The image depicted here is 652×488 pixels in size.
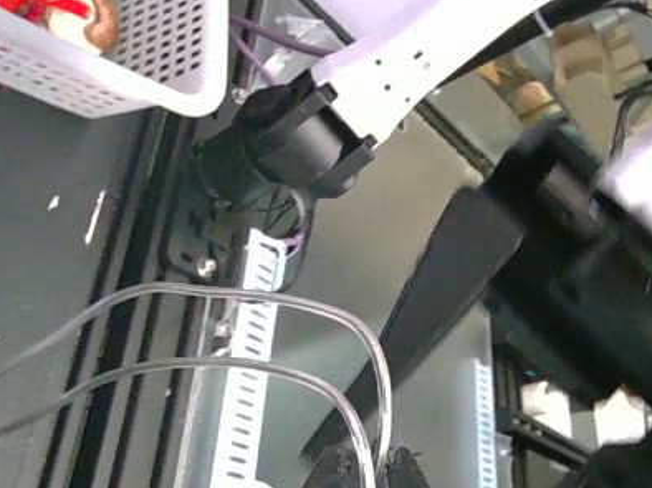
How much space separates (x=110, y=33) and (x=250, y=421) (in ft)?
1.028

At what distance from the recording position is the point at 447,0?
41.8 cm

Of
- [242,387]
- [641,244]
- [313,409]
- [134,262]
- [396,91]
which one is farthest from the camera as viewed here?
[313,409]

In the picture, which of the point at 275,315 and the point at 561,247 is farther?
the point at 275,315

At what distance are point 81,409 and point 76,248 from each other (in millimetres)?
107

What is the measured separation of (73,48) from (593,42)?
7.479ft

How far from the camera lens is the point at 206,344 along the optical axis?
501mm

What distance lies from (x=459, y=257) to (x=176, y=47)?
380 millimetres

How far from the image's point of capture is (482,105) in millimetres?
2916

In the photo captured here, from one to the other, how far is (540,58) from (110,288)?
2.113 meters

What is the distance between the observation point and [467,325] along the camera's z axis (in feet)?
2.665

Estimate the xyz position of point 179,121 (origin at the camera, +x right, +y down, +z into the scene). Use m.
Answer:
(-0.121, -0.102, 0.552)

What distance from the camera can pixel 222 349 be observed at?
0.507m

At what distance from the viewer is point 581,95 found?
2.266 metres

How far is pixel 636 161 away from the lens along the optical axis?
9.6cm

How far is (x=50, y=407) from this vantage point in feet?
1.318

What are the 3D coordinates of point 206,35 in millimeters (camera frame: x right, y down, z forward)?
(-84, -146, 464)

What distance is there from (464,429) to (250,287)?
335 millimetres

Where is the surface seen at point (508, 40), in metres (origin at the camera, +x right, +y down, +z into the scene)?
(0.218, -0.243, 0.767)

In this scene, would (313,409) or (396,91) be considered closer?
(396,91)

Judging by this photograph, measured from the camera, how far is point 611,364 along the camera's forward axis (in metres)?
0.183

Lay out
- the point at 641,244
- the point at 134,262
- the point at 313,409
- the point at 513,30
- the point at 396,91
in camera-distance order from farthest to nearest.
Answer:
the point at 513,30 → the point at 313,409 → the point at 134,262 → the point at 396,91 → the point at 641,244

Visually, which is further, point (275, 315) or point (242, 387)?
point (275, 315)
